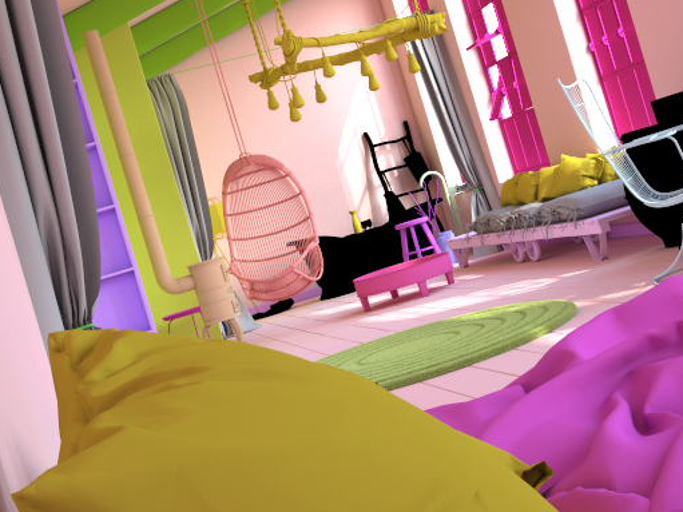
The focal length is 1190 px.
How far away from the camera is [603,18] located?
379 inches

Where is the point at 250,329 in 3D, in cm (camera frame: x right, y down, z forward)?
(-92, 74, 1204)

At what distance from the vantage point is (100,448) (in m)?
0.86

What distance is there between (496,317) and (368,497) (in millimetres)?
5842

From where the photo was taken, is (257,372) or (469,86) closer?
(257,372)

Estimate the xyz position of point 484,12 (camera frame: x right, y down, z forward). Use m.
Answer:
(1.53, -2.59, 12.53)

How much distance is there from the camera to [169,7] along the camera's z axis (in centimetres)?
1190

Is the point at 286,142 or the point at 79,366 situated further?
the point at 286,142

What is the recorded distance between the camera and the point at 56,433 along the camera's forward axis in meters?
3.21

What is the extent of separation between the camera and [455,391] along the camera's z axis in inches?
202

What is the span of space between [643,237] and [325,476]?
8.78m

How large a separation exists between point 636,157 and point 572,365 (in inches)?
225

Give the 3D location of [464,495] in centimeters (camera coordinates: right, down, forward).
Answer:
(11, 22, 107)

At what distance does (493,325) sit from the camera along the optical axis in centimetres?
643

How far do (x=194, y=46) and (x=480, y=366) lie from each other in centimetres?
927

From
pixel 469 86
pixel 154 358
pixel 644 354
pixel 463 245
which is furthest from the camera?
pixel 469 86

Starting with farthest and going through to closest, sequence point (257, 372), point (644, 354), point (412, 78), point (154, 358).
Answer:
point (412, 78), point (644, 354), point (154, 358), point (257, 372)

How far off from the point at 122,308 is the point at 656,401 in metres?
7.00

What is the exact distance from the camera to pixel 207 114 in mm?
14162

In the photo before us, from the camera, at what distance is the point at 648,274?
7.00 meters

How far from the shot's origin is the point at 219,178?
46.5ft

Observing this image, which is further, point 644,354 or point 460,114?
point 460,114

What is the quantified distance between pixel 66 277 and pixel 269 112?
34.3ft
